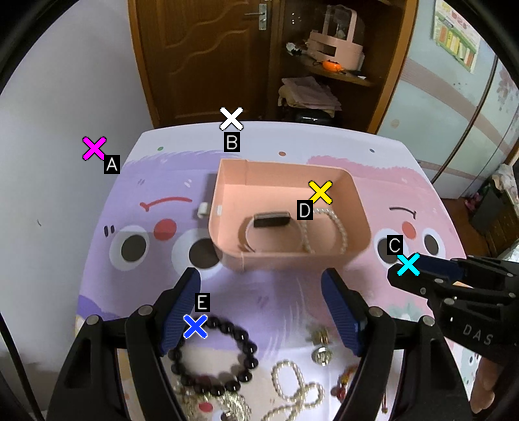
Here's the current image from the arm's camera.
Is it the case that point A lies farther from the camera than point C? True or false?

true

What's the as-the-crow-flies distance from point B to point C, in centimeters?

146.7cm

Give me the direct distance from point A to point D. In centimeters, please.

96.3cm

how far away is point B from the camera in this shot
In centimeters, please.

133.3cm

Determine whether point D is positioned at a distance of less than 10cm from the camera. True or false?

false

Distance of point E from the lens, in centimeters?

17.1cm

